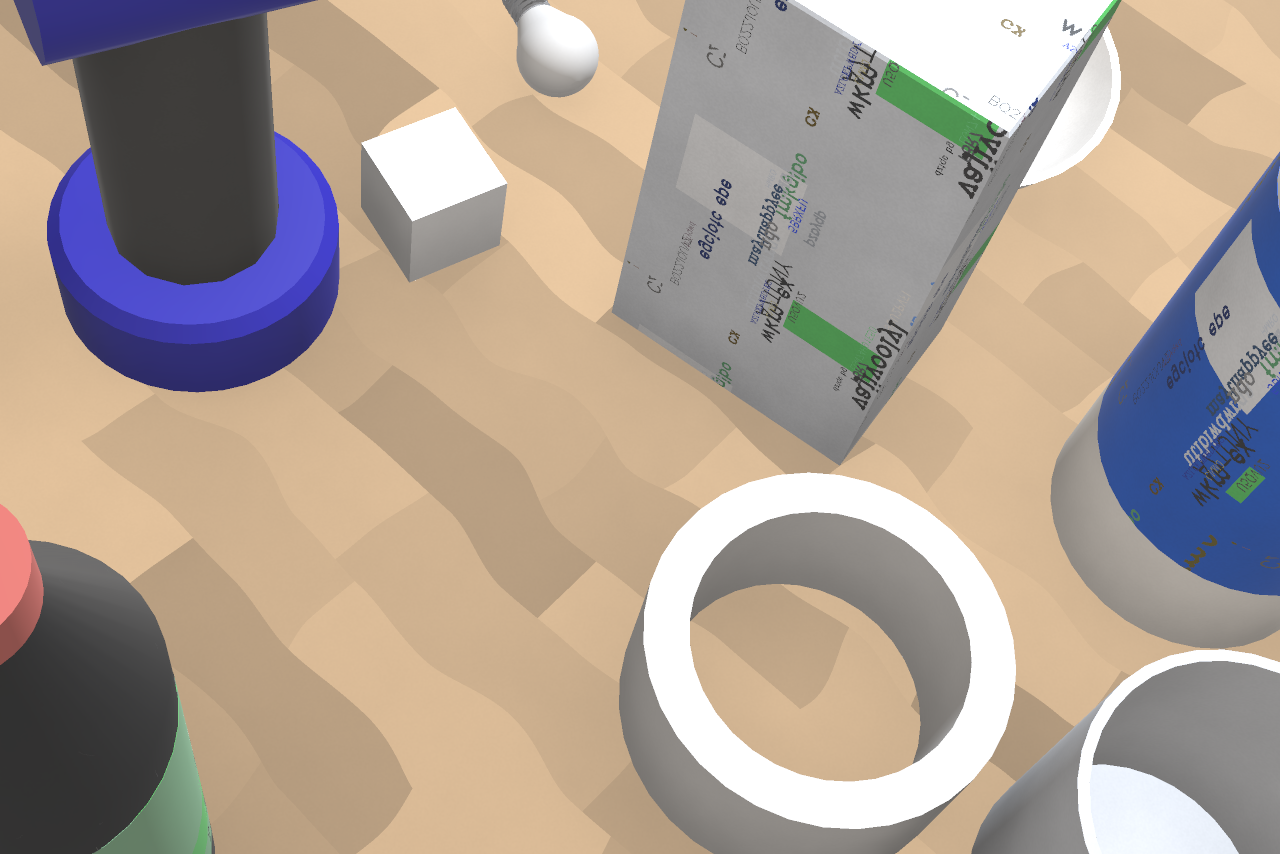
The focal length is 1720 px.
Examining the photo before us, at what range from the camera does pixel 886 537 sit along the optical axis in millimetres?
475

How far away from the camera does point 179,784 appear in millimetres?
366

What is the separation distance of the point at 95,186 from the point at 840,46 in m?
0.230

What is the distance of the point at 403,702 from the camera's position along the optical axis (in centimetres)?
47.9

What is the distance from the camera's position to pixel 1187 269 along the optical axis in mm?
595

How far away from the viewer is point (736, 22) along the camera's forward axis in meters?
0.424

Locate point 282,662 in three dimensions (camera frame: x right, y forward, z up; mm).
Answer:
(-99, 480, -65)

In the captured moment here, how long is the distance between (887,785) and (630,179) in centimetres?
23.5

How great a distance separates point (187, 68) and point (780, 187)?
0.154 m

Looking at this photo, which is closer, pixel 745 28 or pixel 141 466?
pixel 745 28

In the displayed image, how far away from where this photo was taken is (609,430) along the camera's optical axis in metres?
0.531

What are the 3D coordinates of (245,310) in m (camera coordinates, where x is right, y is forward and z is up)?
(-0.113, 0.493, 0.033)

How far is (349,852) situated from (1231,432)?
0.255 meters

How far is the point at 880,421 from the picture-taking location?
1.794 feet

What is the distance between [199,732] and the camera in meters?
0.467

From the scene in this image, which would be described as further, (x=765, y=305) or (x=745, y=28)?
(x=765, y=305)
